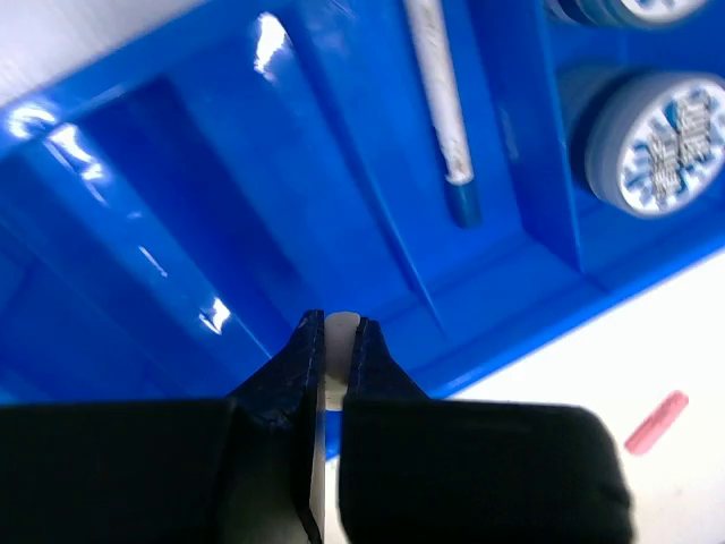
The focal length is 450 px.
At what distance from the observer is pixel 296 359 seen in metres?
0.10

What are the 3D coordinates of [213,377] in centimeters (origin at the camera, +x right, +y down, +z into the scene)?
(-9.5, 6.5, 28.3)

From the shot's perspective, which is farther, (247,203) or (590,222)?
(590,222)

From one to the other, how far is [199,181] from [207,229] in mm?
23

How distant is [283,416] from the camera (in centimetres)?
6.7

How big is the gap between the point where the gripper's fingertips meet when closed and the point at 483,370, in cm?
10.4

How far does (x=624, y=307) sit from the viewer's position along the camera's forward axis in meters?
0.36

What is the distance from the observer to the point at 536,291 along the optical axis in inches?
9.56

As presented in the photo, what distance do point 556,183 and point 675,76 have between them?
6.2cm

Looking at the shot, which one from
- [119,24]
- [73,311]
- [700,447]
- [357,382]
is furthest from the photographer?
[700,447]

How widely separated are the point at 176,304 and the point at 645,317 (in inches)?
14.49

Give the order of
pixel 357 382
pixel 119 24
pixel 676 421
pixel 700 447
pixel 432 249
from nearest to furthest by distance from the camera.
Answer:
pixel 357 382 → pixel 119 24 → pixel 432 249 → pixel 676 421 → pixel 700 447

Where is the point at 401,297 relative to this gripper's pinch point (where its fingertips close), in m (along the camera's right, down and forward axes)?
(0.031, -0.003, 0.133)

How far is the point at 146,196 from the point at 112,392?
105 millimetres

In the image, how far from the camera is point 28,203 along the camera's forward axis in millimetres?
203

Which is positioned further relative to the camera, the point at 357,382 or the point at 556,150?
the point at 556,150

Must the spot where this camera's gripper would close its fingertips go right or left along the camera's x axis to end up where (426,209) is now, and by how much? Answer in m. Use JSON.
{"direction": "right", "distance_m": 0.043}

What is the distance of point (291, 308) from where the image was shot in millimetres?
269

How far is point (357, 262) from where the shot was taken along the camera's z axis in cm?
26.5

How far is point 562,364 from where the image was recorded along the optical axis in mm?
378

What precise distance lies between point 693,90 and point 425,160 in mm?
120

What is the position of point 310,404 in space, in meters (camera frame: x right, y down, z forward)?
(-0.009, 0.023, 0.082)

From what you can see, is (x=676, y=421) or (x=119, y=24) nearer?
(x=119, y=24)

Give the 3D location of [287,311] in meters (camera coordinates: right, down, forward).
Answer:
(-0.046, 0.021, 0.270)

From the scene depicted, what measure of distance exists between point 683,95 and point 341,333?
0.18 m

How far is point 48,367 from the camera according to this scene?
191 mm

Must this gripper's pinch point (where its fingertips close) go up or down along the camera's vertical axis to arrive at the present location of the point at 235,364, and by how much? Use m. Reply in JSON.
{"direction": "down", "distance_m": 0.039}
